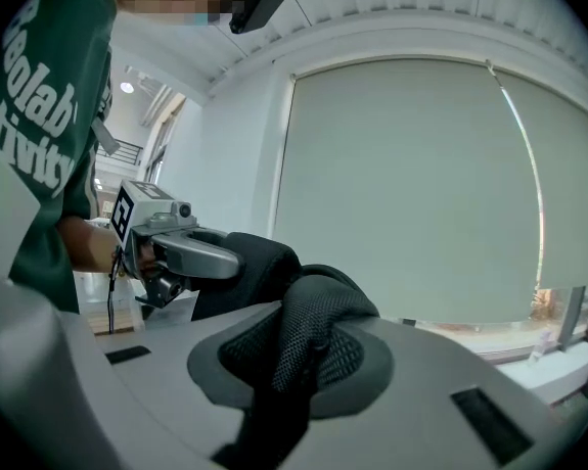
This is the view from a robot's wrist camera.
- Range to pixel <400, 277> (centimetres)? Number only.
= 75.2
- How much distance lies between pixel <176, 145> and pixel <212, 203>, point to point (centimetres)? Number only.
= 180.3
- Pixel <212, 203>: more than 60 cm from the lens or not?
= Yes
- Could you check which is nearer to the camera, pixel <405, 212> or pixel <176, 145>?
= pixel <405, 212>
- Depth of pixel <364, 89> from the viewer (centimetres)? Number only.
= 85.8
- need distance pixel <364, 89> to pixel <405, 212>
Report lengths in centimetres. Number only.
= 102.4
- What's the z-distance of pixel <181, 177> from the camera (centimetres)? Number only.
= 160.0
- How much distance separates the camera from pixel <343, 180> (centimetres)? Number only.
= 93.5
